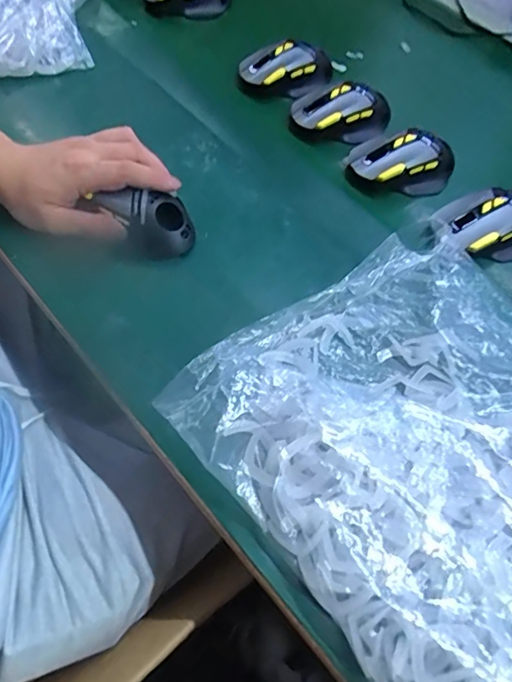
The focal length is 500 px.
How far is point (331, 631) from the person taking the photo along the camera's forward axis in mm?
310

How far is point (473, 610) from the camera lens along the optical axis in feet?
0.988

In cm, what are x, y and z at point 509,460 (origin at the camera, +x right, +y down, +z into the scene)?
(17.2, 8.2, 34.4)

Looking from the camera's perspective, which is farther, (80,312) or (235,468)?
(80,312)

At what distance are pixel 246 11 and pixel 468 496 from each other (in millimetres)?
865

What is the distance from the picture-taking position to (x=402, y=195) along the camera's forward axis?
0.537 meters

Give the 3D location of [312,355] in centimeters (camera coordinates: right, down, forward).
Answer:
(4.6, 1.2, 40.8)

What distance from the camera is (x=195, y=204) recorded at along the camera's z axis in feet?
1.588

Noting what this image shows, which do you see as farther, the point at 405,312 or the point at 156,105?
the point at 156,105

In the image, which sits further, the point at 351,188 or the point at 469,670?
the point at 351,188

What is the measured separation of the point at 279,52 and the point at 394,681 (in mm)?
629

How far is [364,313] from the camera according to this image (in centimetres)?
42.1

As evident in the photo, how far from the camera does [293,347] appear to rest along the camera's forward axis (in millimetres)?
407

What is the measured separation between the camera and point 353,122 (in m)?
0.564

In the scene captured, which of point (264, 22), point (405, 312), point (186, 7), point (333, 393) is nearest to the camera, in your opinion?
point (333, 393)

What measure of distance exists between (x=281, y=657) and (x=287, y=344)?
0.327 metres

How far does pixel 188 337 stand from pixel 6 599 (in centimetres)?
25.2

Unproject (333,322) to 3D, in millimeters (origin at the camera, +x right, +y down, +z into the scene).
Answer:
(65, -16, 422)

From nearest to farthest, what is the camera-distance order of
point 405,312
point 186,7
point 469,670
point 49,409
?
point 469,670
point 405,312
point 49,409
point 186,7

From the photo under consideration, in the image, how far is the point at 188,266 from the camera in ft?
1.484

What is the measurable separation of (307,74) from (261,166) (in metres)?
0.172

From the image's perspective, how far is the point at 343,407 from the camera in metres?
0.366

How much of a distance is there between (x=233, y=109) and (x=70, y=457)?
429 mm
